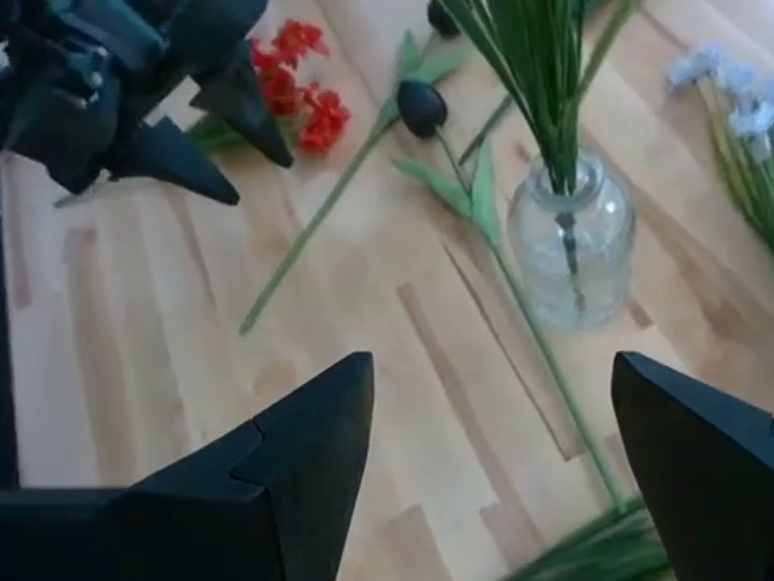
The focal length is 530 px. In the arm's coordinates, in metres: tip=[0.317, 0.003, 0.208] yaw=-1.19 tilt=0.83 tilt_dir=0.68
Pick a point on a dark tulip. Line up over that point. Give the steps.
Dark tulip: at (420, 100)
Going straight down, the gripper lands at: (590, 474)
Error right in the image ≈ -0.095 m
Error up in the image ≈ 0.262 m
Image right, in the arm's axes = (cos(yaw), sin(yaw)) = (cos(-1.19), sin(-1.19)) = (0.372, -0.928)
Image up, in the arm's axes = (-sin(yaw), cos(yaw)) = (0.928, 0.372)
Move = error right * image right + error up * image up = -0.095 * (0.372, -0.928) + 0.262 * (0.928, 0.372) = (0.208, 0.186) m
Target = tip + move = (0.317, 0.003) + (0.208, 0.186) = (0.525, 0.189) m
Length of the move = sqrt(0.208^2 + 0.186^2) = 0.279 m
Lined up already (within 0.02 m)? 0.279 >= 0.02, so no
